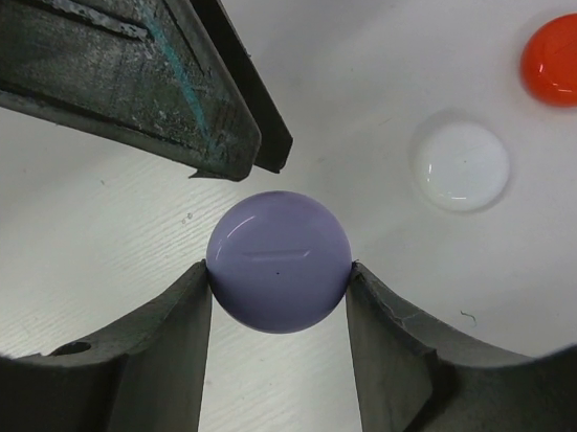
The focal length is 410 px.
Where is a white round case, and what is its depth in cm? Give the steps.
Position in the image: (461, 165)
Endpoints: (420, 187), (503, 146)
Apparent size = √((503 - 420)² + (187 - 146)²) = 93 px
Real size ≈ 4.7 cm
Depth = focal length · real size / apparent size = 410 · 4.7 / 93 = 20.7 cm
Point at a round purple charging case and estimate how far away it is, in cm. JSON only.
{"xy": [280, 260], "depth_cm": 12.9}
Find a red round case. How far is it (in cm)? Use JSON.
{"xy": [570, 60], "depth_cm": 21.1}
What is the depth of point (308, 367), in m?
0.241
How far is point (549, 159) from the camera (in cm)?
22.7
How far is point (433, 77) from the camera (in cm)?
24.2
